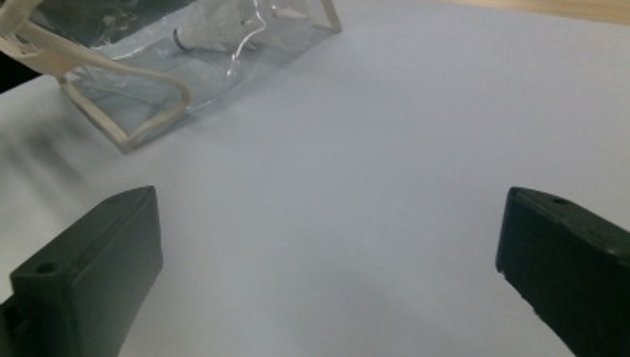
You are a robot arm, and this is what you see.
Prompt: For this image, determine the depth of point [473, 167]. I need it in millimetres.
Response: 231 millimetres

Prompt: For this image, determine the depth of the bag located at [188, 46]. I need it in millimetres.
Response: 423 millimetres

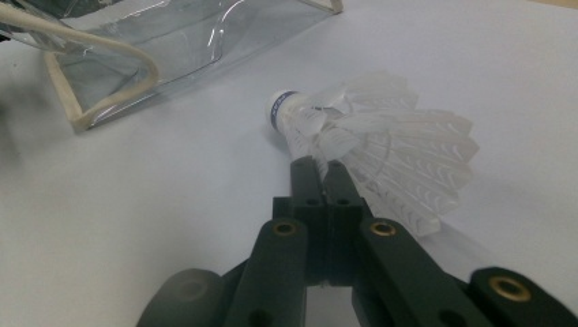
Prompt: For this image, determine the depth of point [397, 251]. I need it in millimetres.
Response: 62 millimetres

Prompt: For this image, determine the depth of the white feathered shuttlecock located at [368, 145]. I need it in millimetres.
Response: 127 millimetres

